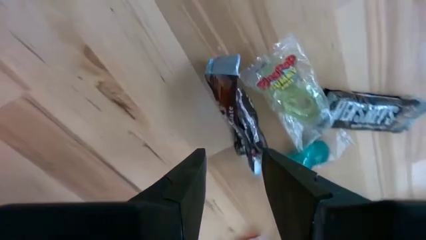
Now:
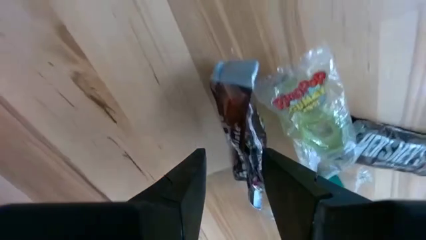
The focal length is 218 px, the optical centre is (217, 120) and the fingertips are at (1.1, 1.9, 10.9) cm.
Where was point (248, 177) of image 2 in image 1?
[247, 150]
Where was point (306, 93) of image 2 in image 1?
[282, 74]
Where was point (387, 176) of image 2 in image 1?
[367, 137]
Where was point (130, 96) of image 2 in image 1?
[143, 95]
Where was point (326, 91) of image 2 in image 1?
[297, 70]
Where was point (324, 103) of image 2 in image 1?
[297, 80]
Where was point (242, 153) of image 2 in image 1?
[239, 130]
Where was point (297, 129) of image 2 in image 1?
[280, 104]
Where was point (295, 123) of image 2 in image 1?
[277, 99]
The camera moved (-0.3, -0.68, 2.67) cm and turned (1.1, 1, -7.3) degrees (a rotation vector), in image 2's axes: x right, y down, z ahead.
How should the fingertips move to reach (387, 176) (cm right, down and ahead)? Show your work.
Same point in image 1: (367, 137)
Lens distortion: small
Corrected for the turn = (367, 137) rotated by (-1.1, -1, 7.3) degrees = (358, 160)
Parallax in x = 358 - 387 = -29 px
Pixels from centre = 358 - 217 = 141 px
Depth = (focal length * move right - pixels from centre * move ahead) / parallax = (218 * (-0.3) - 141 * 2.67) / (-29) = (-65.4 - 376.47) / (-29) = -441.87 / (-29) = 15.2 cm
Right of the camera ≈ 12.0 cm
Down from the camera ≈ 4.0 cm
Offset = (right, down, depth) - fingertips = (12.0, 4.0, 15.2) - (1.1, 1.9, 10.9) = (10.9, 2.1, 4.3) cm
Between the fingers? no
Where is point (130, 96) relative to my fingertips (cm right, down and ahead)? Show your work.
Same point in image 1: (143, 95)
Lens distortion: small
Corrected for the turn = (143, 95) rotated by (-1.1, -1, 7.3) degrees = (142, 90)
Parallax in x = 142 - 130 = 12 px
Pixels from centre = 142 - 217 = -75 px
Depth = (focal length * move right - pixels from centre * move ahead) / parallax = (218 * (-0.3) - (-75) * 2.67) / 12 = (-65.4 - (-200.25)) / 12 = 134.85 / 12 = 11.2 cm
Right of the camera = (x - centre x) * depth / focal length = (130 - 217) * 11.2 / 218 = -4.5 cm
Down from the camera = (y - centre y) * depth / focal length = (96 - 120) * 11.2 / 218 = -1.2 cm
Offset = (right, down, depth) - fingertips = (-4.5, -1.2, 11.2) - (1.1, 1.9, 10.9) = (-5.6, -3.1, 0.3) cm
Between the fingers? no
